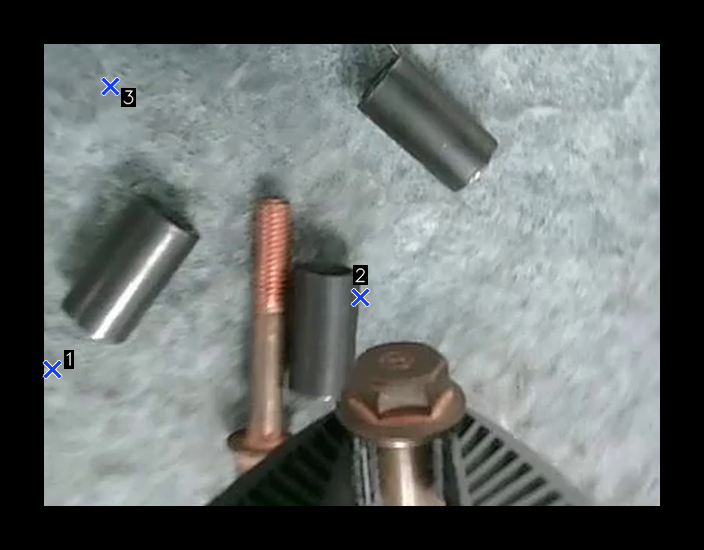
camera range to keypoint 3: 17.8 centimeters.
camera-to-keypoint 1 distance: 18.8 centimeters.
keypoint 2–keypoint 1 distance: 8.2 centimeters.
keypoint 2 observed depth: 19.4 centimeters.
